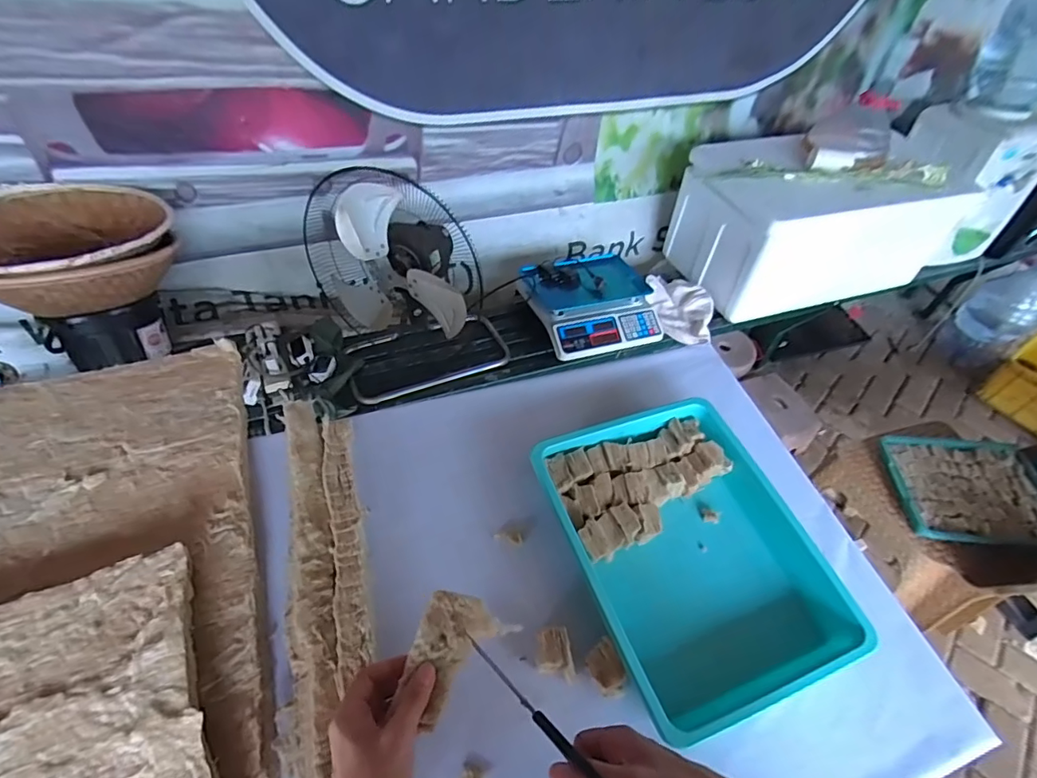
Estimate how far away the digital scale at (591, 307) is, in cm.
141.6
